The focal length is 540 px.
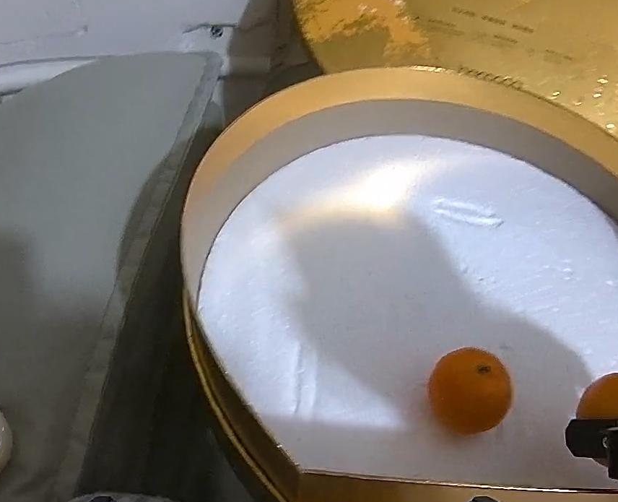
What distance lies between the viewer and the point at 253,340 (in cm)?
29.4

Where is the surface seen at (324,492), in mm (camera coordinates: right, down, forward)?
(6, 92, 191)

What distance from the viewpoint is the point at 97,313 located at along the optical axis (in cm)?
31.1

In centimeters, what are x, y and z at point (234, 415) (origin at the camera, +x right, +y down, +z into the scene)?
(-3.0, 6.6, 20.9)

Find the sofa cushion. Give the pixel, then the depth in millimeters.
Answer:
(17, 213), 353 millimeters

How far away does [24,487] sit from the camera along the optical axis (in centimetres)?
23.6

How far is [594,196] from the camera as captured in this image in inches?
16.11

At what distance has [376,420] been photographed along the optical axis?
0.878 feet

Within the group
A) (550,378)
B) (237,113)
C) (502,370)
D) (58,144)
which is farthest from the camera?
(237,113)

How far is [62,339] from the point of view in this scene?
29.7 centimetres

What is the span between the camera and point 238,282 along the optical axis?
12.64 inches

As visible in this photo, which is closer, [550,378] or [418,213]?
[550,378]

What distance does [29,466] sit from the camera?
0.245 m

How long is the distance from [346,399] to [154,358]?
0.408ft

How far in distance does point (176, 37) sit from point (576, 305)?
18.56 inches

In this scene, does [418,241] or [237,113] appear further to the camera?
[237,113]

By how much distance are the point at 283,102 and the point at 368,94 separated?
0.252 feet

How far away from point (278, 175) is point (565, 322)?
0.222 m
